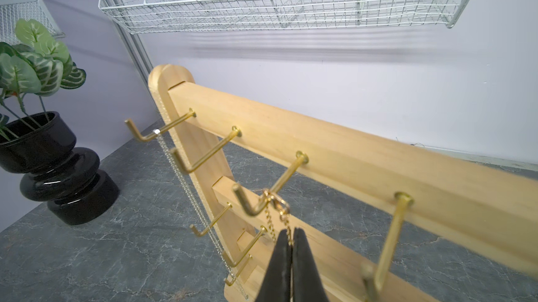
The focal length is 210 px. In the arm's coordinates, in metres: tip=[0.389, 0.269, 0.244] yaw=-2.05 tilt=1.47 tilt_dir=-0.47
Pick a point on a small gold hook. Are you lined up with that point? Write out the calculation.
Small gold hook: pixel (192, 114)
Spot straight below the gripper: (290, 243)
Error right in the image ≈ -0.054 m
Error up in the image ≈ 0.056 m
Image right, in the arm's axes = (cos(yaw), sin(yaw)) = (cos(-2.05), sin(-2.05)) = (-0.461, -0.887)
Image up, in the arm's axes = (-sin(yaw), cos(yaw)) = (0.887, -0.461)
Move = error right * image right + error up * image up = -0.054 * (-0.461, -0.887) + 0.056 * (0.887, -0.461) = (0.075, 0.022) m
Goal = tip + move = (0.389, 0.269) + (0.075, 0.022) = (0.464, 0.291) m
Length of the move = sqrt(0.075^2 + 0.022^2) = 0.078 m
Lined up (within 0.02 m)? 0.078 >= 0.02, so no
